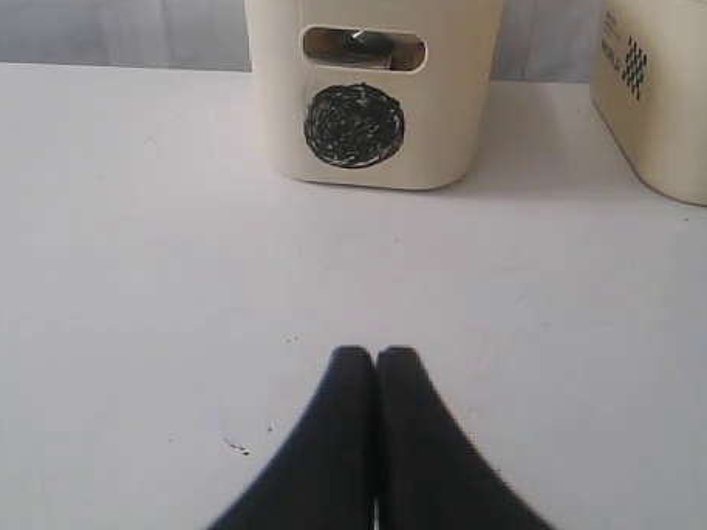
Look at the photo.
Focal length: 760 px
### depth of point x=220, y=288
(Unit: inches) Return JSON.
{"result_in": 17.3}

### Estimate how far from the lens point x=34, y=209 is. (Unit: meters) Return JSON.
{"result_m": 0.503}

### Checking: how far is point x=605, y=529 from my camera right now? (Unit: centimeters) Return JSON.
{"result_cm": 31.6}

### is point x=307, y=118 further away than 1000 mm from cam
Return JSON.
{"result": false}

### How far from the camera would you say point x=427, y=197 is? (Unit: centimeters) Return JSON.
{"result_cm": 53.2}

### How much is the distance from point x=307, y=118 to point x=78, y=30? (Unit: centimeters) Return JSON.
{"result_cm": 38.7}

